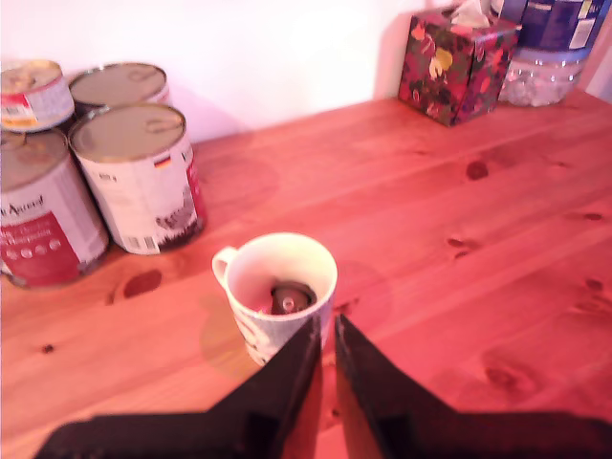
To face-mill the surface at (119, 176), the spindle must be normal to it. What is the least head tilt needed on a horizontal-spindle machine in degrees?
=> about 2 deg
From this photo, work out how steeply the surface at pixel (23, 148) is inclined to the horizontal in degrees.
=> about 4 deg
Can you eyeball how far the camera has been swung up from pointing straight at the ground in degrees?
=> about 47 deg
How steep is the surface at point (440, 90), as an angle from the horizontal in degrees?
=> about 89 deg
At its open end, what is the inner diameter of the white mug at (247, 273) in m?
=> about 0.08m
